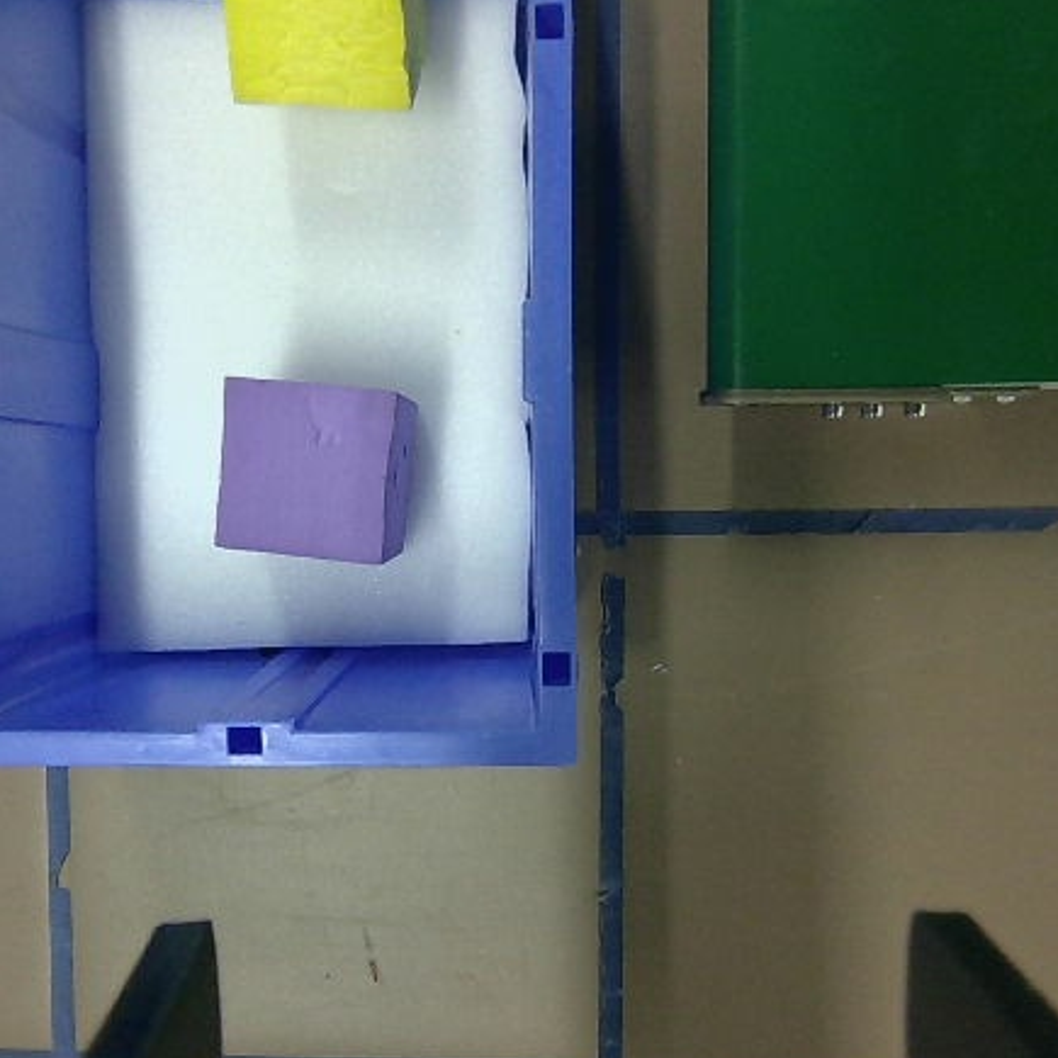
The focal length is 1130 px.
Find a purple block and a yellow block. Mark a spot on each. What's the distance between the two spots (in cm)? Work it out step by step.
Purple block: at (314, 468), depth ~ 39.1 cm
Yellow block: at (319, 32), depth ~ 37.3 cm
Difference across the image ~ 14.3 cm
Depth difference = 39.1 - 37.3 = 1.8 cm
Total distance = sqrt(difference across the image**2 + depth difference**2) = sqrt(14.3**2 + 1.8**2) = 14.4 cm
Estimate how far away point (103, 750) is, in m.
0.34
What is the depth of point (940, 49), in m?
0.38
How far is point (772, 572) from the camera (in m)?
0.46
